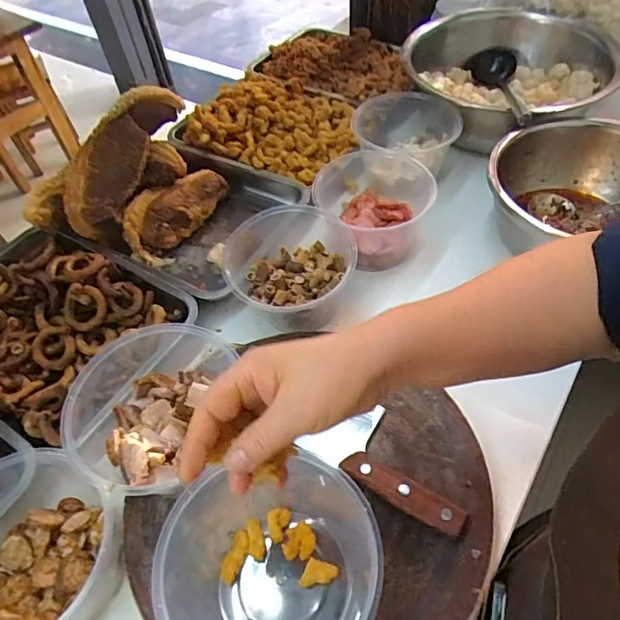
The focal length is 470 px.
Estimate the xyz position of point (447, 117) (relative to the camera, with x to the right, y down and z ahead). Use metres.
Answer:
(0.246, -0.342, 0.845)

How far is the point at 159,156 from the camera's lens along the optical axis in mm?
773

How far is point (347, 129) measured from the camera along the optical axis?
32.32 inches

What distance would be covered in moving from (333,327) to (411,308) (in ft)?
1.176

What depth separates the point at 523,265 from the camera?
0.331m

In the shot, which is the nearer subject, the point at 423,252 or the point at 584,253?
the point at 584,253

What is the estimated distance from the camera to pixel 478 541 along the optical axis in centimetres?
44.6

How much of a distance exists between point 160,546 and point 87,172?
564 mm

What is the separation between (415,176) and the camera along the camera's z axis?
76.7cm

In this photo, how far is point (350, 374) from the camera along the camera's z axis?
0.929ft

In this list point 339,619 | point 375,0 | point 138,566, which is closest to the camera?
point 339,619

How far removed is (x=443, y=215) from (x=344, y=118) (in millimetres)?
275

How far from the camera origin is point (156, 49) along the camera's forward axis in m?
2.471

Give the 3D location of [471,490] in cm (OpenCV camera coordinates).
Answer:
(16.0, 17.8, 47.0)

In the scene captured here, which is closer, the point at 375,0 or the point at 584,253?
the point at 584,253

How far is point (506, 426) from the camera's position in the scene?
21.12 inches

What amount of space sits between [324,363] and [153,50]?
2.728 meters

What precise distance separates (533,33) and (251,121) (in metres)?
0.579

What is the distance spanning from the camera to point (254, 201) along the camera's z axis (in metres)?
0.796

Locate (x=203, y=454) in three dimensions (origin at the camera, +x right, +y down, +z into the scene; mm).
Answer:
(-63, 86, 281)

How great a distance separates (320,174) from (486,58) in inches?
20.18

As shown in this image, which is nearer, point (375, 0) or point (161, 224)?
point (161, 224)

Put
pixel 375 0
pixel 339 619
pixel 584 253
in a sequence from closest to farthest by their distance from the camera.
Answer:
pixel 584 253, pixel 339 619, pixel 375 0
